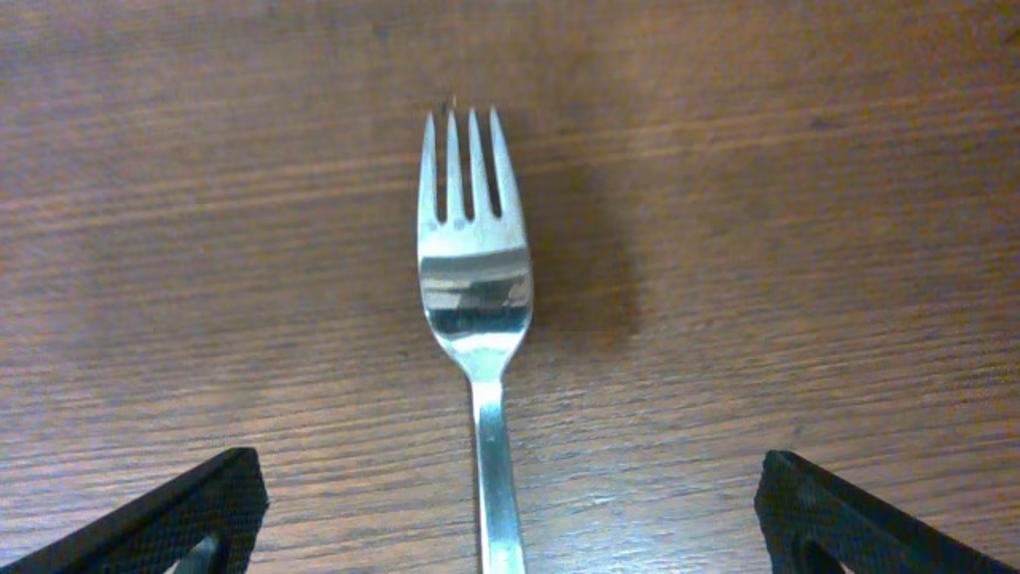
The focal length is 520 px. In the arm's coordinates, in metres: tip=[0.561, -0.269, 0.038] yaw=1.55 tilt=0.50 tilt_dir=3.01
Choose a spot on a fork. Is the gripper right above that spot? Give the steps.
Fork: pixel (475, 281)
Where the gripper would land: (496, 432)
Gap right in the picture: about -0.006 m
Gap up in the picture: about 0.037 m
Picture right, in the arm's axes = (cos(yaw), sin(yaw)) = (cos(1.55), sin(1.55)) = (0.021, 1.000)
Picture up, in the arm's axes = (-sin(yaw), cos(yaw)) = (-1.000, 0.021)
Move = gap right * picture right + gap up * picture up = -0.006 * (0.021, 1.000) + 0.037 * (-1.000, 0.021) = (-0.037, -0.005) m
Goal = tip + move = (0.561, -0.269) + (-0.037, -0.005) = (0.524, -0.274) m
Length of the move = sqrt((-0.037)^2 + (-0.005)^2) = 0.037 m
Lined up (within 0.02 m)? 0.037 >= 0.02, so no
